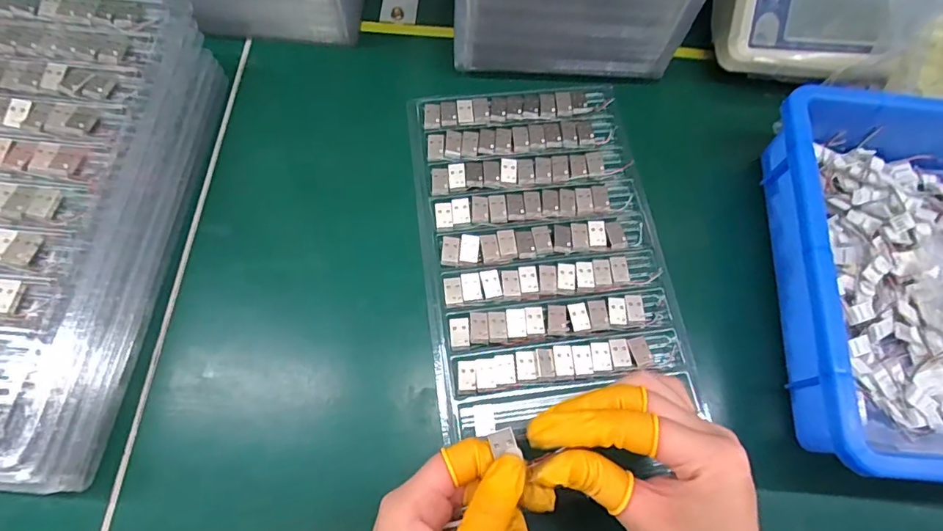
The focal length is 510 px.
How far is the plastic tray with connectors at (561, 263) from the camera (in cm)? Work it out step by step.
Opposite edges: (486, 95), (520, 430)
True size ≈ 23.5 cm
Size in pixels = √((520 - 486)² + (430 - 95)²) = 337 px
Depth = focal length × true size / size in pixels = 510 × 23.5 / 337 = 35.6 cm
